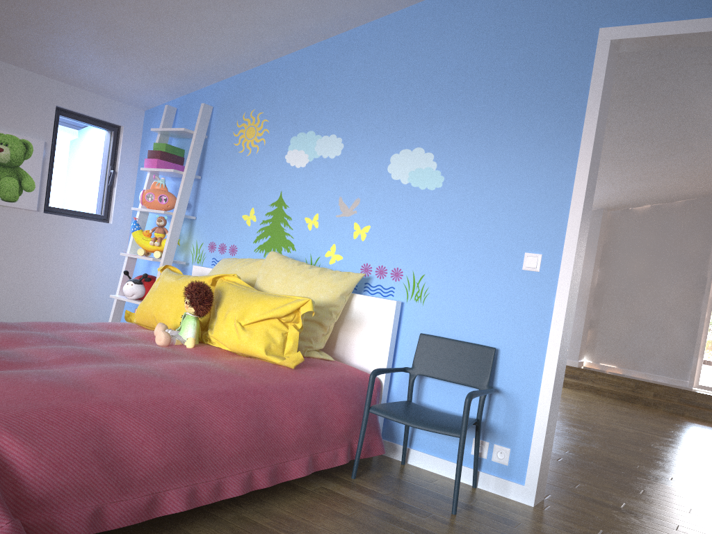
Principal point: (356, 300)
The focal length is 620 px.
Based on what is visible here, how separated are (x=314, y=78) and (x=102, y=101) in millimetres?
1598

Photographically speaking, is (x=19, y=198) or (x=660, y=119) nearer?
(x=19, y=198)

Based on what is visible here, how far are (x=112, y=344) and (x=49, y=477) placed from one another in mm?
1082

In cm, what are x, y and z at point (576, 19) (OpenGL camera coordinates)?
(98, 125, -274)

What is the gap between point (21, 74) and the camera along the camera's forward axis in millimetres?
3726

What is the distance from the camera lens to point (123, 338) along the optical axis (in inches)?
111

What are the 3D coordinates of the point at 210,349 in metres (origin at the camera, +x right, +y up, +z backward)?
(-0.67, -0.22, -2.84)

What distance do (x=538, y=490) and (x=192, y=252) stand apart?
2.62m

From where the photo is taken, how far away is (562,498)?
9.64 feet

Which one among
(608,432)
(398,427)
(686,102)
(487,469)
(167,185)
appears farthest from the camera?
(608,432)

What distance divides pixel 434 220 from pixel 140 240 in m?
1.99

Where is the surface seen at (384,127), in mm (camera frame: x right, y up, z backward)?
(154, 927, -3293)

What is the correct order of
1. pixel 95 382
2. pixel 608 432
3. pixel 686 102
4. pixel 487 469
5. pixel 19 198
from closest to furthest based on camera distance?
pixel 95 382 → pixel 487 469 → pixel 19 198 → pixel 686 102 → pixel 608 432

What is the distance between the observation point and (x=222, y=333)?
286cm

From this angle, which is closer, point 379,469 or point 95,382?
point 95,382

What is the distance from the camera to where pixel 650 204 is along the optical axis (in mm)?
8479

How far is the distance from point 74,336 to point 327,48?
2.10 metres

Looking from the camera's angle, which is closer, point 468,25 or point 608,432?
point 468,25

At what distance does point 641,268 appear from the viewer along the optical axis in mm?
8567

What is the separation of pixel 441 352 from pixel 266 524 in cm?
121

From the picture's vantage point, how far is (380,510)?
2467 millimetres

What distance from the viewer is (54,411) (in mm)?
1744

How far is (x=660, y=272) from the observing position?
843cm
